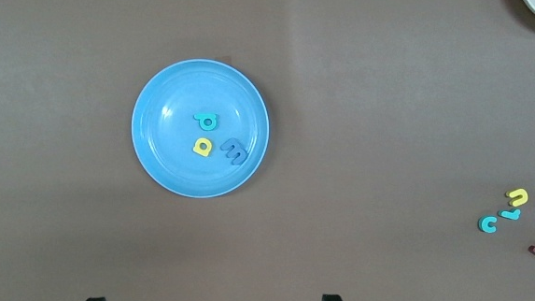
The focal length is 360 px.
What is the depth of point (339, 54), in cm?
52.1
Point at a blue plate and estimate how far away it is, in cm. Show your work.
Position in the image: (193, 87)
Endpoints: (200, 59), (200, 197)
Apparent span = 197 - 59 = 138 px
True span: about 19.8 cm
Distance from the camera = focal length * true span / apparent span = 360 * 19.8 / 138 = 51.7 cm
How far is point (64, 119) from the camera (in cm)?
54.8
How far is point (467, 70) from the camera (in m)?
0.52
